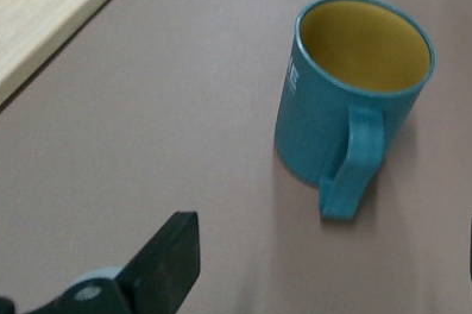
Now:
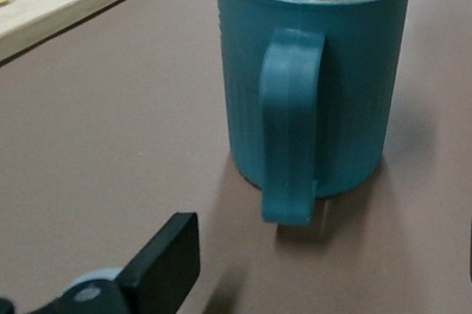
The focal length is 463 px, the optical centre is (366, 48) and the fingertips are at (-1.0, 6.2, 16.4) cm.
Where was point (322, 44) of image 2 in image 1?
[382, 120]
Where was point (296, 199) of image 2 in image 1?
[347, 205]
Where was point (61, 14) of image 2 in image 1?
out of view
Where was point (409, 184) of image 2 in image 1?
[402, 177]
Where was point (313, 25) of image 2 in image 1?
[375, 104]
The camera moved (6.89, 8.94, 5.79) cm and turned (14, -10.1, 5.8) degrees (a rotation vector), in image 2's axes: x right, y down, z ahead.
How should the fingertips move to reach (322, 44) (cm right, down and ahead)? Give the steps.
Match in image 1: (382, 120)
Lens distortion: small
With the camera's turn undone = (382, 120) rotated by (-14, 10.1, -5.8) degrees = (484, 240)
Shift in y = 240 - 44 = 196 px
Pixels from centre = 240 - 48 = 192 px
Depth = (focal length * move down - pixels from centre * move ahead) / shift = (463 * 8.94 - 192 * 5.79) / 196 = (4139.22 - 1111.68) / 196 = 3027.54 / 196 = 15.4 cm
Right of the camera = (x - centre x) * depth / focal length = (322 - 366) * 15.4 / 463 = -1.5 cm
Down from the camera = (y - centre y) * depth / focal length = (44 - 48) * 15.4 / 463 = -0.1 cm
Offset = (right, down, depth) - fingertips = (-1.5, -0.1, 15.4) - (-1.0, 6.2, 16.4) = (-0.5, -6.3, -1.0) cm
If I closed now, would that point be between the fingertips? no
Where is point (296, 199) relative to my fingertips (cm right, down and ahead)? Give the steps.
Match in image 1: (347, 205)
Lens distortion: small
With the camera's turn undone = (347, 205) rotated by (-14, 10.1, -5.8) degrees = (457, 346)
Shift in x = 457 - 296 = 161 px
Pixels from centre = 457 - 366 = 91 px
Depth = (focal length * move right - pixels from centre * move ahead) / shift = (463 * 6.89 - 91 * 5.79) / 161 = (3190.07 - 526.89) / 161 = 2663.18 / 161 = 16.5 cm
Right of the camera = (x - centre x) * depth / focal length = (296 - 366) * 16.5 / 463 = -2.5 cm
Down from the camera = (y - centre y) * depth / focal length = (199 - 48) * 16.5 / 463 = 5.4 cm
Offset = (right, down, depth) - fingertips = (-2.5, 5.4, 16.5) - (-1.0, 6.2, 16.4) = (-1.5, -0.8, 0.1) cm
If I closed now, would that point be between the fingertips? yes
